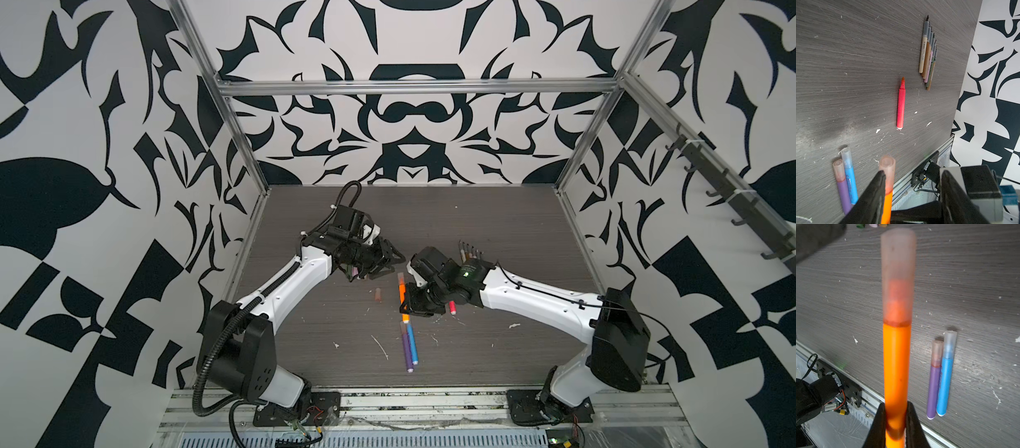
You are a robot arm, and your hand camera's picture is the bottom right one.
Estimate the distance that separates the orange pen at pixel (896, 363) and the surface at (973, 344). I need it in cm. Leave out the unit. 14.3
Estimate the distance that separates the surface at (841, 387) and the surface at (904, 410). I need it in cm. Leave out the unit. 33.6
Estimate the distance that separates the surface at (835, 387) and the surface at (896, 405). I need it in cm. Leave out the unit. 33.6
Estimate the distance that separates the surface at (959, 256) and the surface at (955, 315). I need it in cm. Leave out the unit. 6.6
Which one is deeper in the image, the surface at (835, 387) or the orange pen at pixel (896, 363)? surface at (835, 387)
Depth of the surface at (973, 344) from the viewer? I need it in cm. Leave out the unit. 17.5
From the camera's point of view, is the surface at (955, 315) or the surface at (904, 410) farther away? surface at (955, 315)
